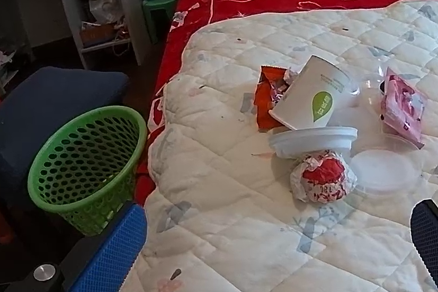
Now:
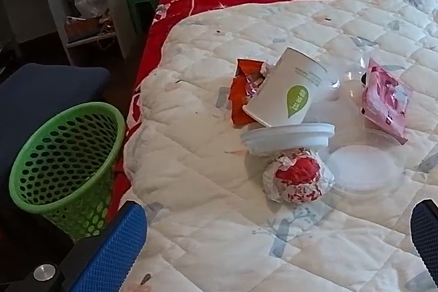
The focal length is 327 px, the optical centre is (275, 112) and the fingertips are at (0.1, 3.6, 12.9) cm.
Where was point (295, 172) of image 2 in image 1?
[322, 173]
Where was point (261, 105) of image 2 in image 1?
[287, 110]
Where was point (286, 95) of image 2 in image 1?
[312, 100]
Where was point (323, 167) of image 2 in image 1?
[347, 168]
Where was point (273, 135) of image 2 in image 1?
[300, 138]
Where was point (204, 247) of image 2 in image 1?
[234, 244]
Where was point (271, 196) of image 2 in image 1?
[299, 196]
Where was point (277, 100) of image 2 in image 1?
[302, 105]
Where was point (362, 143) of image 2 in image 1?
[381, 148]
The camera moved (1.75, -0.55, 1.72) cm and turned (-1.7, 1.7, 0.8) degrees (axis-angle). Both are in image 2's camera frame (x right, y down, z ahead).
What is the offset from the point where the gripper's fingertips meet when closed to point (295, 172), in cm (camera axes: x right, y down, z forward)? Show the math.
In image 1: (322, 173)
Lens distortion: small
With the camera's turn undone = (322, 173) rotated by (1.7, -1.7, -0.8) degrees = (313, 162)
Disparity in x = 313 - 295 = 18 px
Pixels from centre = 313 - 275 = 38 px
Depth = (focal length * move right - pixels from centre * move ahead) / disparity = (327 * 1.75 - 38 * 1.72) / 18 = (572.25 - 65.36) / 18 = 506.89 / 18 = 28.2 cm
Right of the camera = (x - centre x) * depth / focal length = (295 - 275) * 28.2 / 327 = 1.7 cm
Down from the camera = (y - centre y) * depth / focal length = (172 - 112) * 28.2 / 327 = 5.2 cm
From the fingertips = (right, down, depth) - fingertips = (1.7, 5.2, 28.2) - (0.1, 3.6, 12.9) = (1.6, 1.6, 15.3) cm
Is that point where the fingertips would close? no
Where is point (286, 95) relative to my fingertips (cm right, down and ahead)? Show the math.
In image 1: (312, 100)
Lens distortion: small
With the camera's turn undone = (312, 100) rotated by (1.7, -1.7, -0.8) degrees = (302, 90)
Disparity in x = 302 - 286 = 16 px
Pixels from centre = 302 - 275 = 27 px
Depth = (focal length * move right - pixels from centre * move ahead) / disparity = (327 * 1.75 - 27 * 1.72) / 16 = (572.25 - 46.44) / 16 = 525.81 / 16 = 32.9 cm
Right of the camera = (x - centre x) * depth / focal length = (286 - 275) * 32.9 / 327 = 1.1 cm
Down from the camera = (y - centre y) * depth / focal length = (95 - 112) * 32.9 / 327 = -1.7 cm
From the fingertips = (right, down, depth) - fingertips = (1.1, -1.7, 32.9) - (0.1, 3.6, 12.9) = (1.0, -5.3, 20.0) cm
Is that point where the fingertips would close? no
